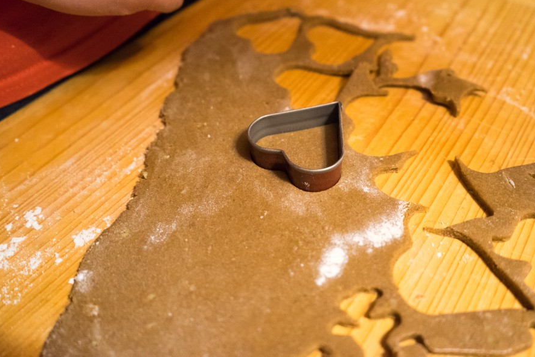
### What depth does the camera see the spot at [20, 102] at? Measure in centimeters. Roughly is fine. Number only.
37

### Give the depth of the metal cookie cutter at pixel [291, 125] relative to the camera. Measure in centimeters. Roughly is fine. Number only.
33

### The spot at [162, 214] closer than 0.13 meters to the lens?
nope

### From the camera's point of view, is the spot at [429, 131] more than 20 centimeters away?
yep

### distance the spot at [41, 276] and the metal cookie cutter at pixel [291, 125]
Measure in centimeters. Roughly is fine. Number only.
14

